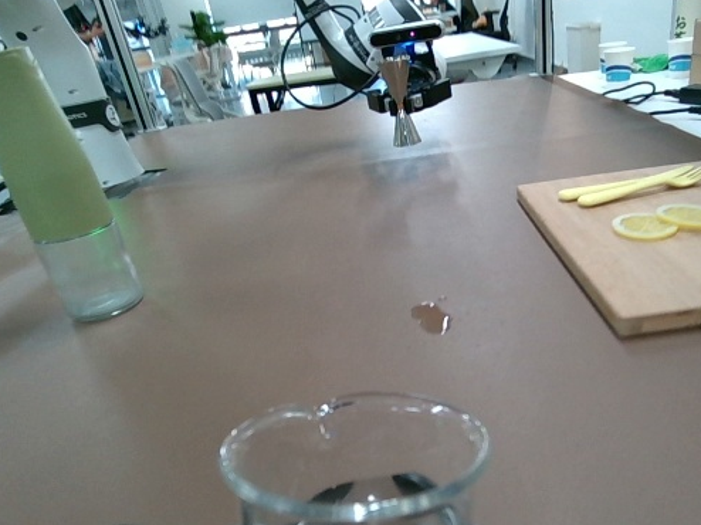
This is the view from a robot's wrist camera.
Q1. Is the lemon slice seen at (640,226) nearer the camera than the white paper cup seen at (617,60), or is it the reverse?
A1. the lemon slice

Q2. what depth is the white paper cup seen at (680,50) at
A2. 1.328 meters

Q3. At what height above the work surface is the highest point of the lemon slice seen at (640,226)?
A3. 0.023 meters

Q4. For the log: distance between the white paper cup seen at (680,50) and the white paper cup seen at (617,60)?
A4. 0.171 meters

